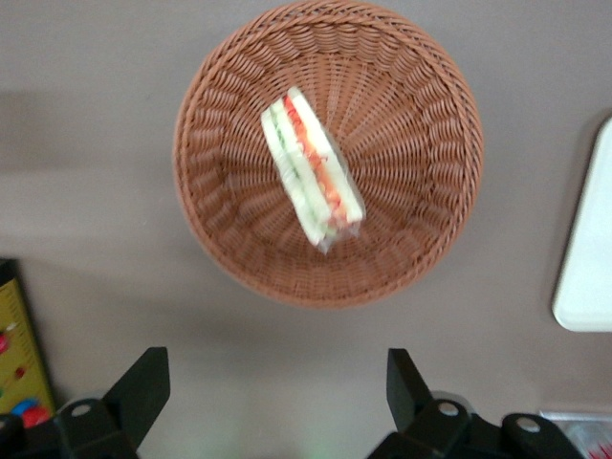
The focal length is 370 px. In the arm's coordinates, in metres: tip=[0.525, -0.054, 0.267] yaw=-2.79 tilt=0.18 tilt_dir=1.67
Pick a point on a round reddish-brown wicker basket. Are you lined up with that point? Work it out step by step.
Round reddish-brown wicker basket: at (385, 90)
Spot straight below the gripper: (306, 201)
Error right in the image ≈ 0.078 m
Error up in the image ≈ 0.115 m
Image right, in the arm's axes = (cos(yaw), sin(yaw)) = (cos(-2.79), sin(-2.79)) = (-0.939, -0.344)
Image up, in the arm's axes = (-sin(yaw), cos(yaw)) = (0.344, -0.939)
Move = error right × image right + error up × image up = 0.078 × (-0.939, -0.344) + 0.115 × (0.344, -0.939) = (-0.034, -0.135) m
New position = tip + move = (0.525, -0.054) + (-0.034, -0.135) = (0.491, -0.189) m
Distance to move = √((-0.034)² + (-0.135)²) = 0.139 m
Lined up (within 0.02 m)? 0.139 ≥ 0.02, so no
